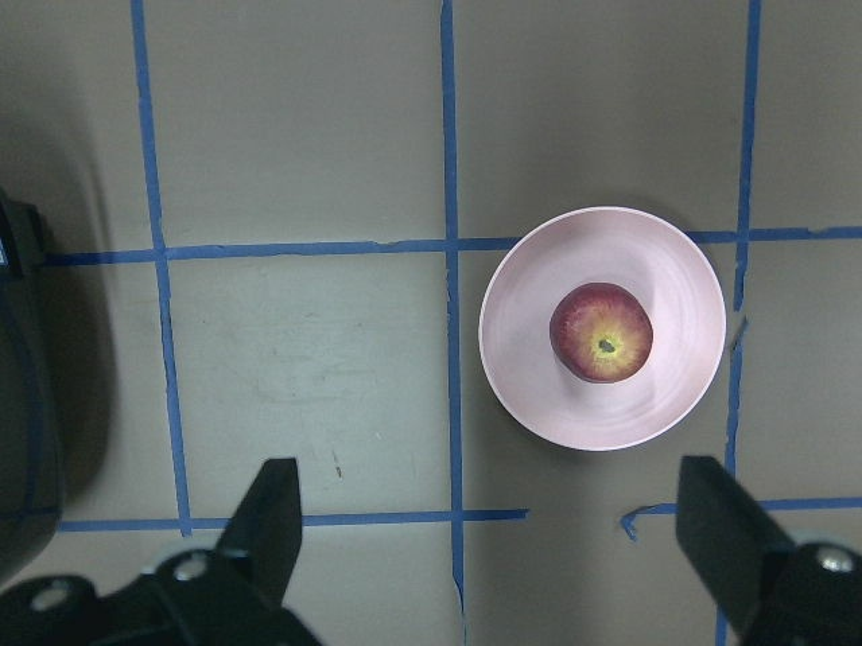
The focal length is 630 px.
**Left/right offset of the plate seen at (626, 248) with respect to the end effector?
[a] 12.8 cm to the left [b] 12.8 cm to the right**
[b]

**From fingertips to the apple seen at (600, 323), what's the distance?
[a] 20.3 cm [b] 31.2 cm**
[b]

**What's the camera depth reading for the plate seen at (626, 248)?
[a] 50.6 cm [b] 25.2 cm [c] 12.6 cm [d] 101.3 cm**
[a]

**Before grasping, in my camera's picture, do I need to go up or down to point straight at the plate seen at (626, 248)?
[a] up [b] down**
[a]

